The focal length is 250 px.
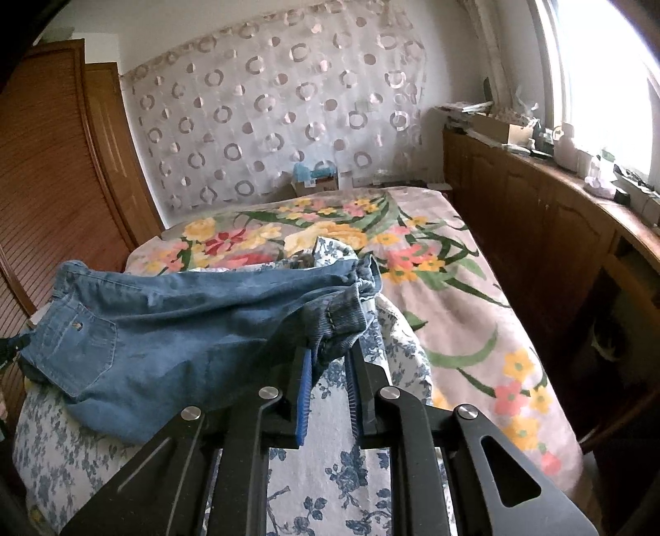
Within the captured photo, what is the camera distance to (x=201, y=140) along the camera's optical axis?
5.179ft

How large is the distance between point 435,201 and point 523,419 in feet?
3.168

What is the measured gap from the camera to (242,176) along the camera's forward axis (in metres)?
1.789

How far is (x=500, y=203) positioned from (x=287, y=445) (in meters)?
1.506

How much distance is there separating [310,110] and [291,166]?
447mm

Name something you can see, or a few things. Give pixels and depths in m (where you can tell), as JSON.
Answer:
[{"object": "cluttered wooden cabinet", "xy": [536, 231], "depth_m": 0.888}, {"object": "flowered blanket", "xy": [453, 289], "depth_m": 0.614}, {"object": "jeans", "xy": [173, 330]}]

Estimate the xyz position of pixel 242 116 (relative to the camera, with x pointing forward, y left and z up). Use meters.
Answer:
(1.498, 0.613, 1.166)

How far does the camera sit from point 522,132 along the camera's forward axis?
3.002 feet

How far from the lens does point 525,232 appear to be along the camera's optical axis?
3.196 ft

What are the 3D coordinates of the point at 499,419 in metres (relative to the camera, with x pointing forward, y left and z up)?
(0.339, -0.307, -0.250)

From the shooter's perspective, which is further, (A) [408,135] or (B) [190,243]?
(A) [408,135]

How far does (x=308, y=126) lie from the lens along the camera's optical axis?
5.196 feet

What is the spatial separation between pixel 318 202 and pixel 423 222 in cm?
51.8

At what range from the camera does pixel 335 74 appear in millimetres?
1321

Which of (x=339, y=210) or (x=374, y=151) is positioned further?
(x=374, y=151)

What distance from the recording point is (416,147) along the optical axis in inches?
64.11

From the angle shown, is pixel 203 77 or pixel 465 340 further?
pixel 203 77

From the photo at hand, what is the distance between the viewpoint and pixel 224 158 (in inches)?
66.29
